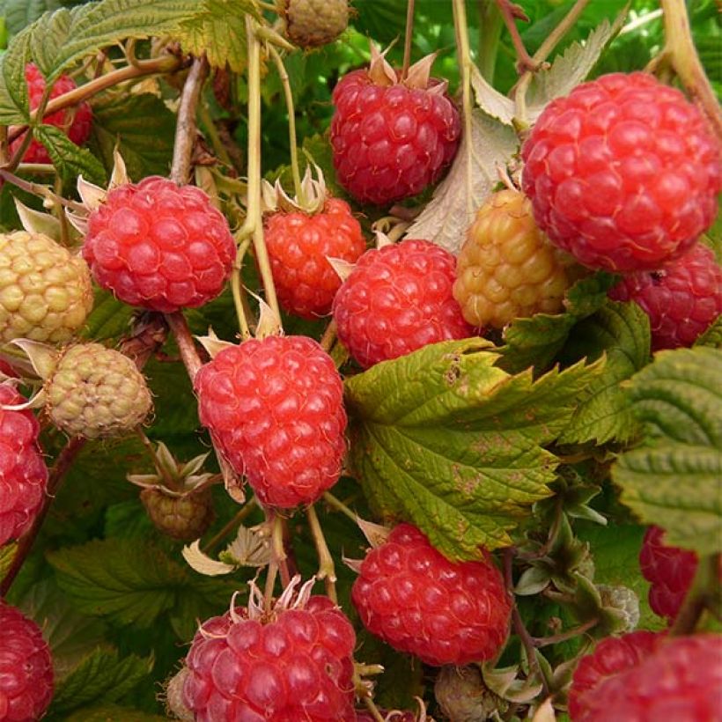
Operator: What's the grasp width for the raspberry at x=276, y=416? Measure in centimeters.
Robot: Around 1.8 centimeters, I'd say.
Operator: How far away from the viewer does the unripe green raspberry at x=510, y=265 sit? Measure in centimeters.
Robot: 17.5 centimeters from the camera.
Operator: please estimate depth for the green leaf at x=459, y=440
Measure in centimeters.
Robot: The depth is 18.1 centimeters.
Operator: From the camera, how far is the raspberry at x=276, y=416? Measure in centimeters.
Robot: It's about 17.8 centimeters away.
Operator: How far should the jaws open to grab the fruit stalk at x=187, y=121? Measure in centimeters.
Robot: Something like 0.3 centimeters.
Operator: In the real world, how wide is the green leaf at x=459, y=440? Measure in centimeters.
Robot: 2.8 centimeters or so.
